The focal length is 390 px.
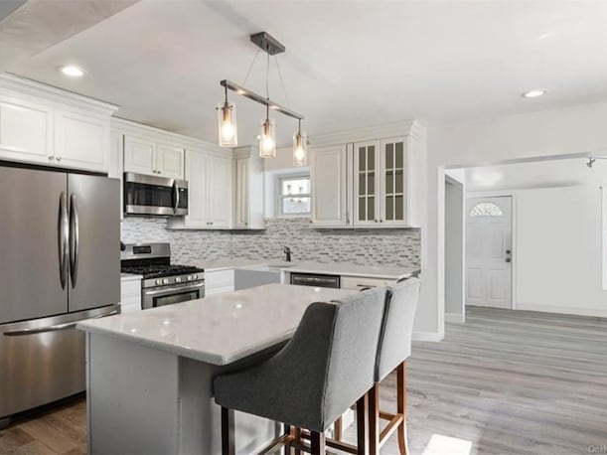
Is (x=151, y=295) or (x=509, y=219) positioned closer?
(x=151, y=295)

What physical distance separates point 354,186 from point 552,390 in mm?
2572

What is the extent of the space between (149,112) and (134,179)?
645 mm

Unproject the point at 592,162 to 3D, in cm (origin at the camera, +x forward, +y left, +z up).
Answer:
(519, -385, 87)

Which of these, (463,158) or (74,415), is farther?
(463,158)

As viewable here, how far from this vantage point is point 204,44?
7.54ft

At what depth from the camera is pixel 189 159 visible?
14.5 ft

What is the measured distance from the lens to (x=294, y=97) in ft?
10.8

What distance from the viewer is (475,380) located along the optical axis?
3.25 metres

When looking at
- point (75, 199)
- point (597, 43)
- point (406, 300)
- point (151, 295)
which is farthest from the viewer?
point (151, 295)

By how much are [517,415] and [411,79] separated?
248cm

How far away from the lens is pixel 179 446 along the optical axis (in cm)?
145

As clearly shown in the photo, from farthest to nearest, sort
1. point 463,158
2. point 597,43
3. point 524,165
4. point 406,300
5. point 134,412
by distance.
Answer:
point 524,165, point 463,158, point 597,43, point 406,300, point 134,412

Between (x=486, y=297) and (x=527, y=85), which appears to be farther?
(x=486, y=297)

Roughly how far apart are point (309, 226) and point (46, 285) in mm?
2828

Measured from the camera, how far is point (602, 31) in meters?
2.19

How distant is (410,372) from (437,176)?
6.99 ft

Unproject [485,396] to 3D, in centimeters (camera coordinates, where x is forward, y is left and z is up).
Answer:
(294, -137, -128)

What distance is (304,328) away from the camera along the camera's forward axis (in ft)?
4.42

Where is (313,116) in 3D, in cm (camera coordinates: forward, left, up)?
(384, -10, 110)

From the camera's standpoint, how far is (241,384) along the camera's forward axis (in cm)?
148

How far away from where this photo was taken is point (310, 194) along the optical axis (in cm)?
491

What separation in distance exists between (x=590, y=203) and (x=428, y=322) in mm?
3576
